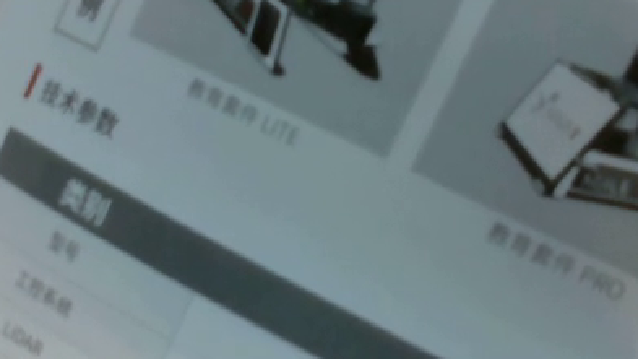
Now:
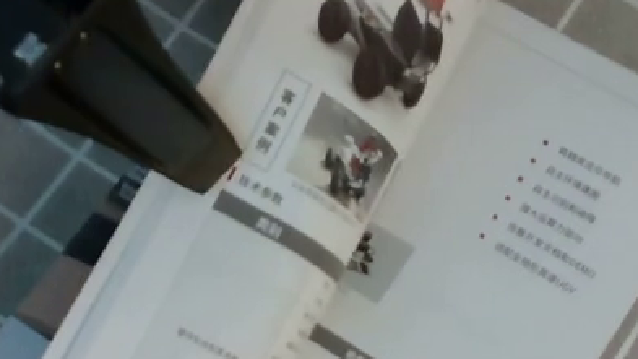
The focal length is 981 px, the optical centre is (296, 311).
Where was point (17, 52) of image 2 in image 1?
moved
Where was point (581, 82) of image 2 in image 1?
out of view
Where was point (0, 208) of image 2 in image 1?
out of view
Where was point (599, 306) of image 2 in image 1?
out of view
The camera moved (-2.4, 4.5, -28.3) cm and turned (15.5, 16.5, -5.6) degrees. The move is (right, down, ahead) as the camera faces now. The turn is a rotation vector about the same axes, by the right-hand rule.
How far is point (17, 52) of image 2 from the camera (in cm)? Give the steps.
In image 1: it moved, so can't triangulate
Depth: about 26.5 cm
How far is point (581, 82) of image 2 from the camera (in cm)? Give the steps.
In image 1: out of view, so can't triangulate
Depth: about 44.1 cm
